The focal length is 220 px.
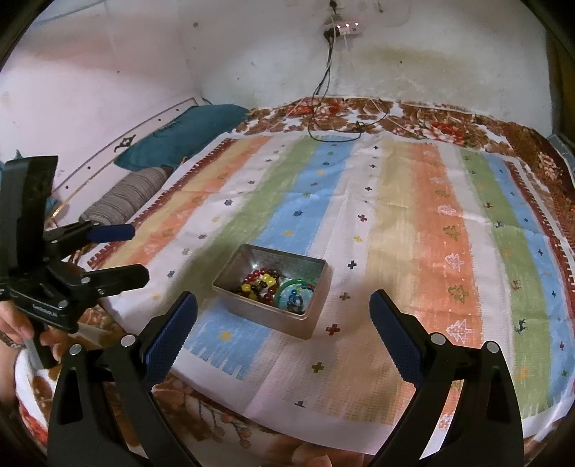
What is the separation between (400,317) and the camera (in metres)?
0.083

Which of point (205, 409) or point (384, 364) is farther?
point (384, 364)

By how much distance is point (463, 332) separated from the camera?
0.214m

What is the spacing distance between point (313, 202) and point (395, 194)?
0.624 ft

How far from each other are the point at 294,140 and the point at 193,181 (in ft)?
1.293

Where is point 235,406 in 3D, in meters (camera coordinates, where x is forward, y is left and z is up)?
(0.201, 0.061, -0.206)

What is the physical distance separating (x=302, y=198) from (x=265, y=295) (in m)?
0.260

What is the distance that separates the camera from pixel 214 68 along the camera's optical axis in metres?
0.997

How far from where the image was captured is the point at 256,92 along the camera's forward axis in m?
1.043

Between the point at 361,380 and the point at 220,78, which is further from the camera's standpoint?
the point at 220,78

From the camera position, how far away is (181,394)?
0.199m

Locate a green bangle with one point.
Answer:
(293, 282)

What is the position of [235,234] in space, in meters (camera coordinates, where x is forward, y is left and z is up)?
(0.459, 0.109, 0.001)

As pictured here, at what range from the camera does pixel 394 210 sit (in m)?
0.415

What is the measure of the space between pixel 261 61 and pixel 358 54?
0.502 meters

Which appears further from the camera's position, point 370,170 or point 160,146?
point 160,146

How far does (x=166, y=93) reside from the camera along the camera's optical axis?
0.968 m

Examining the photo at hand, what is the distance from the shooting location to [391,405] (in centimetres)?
17.8
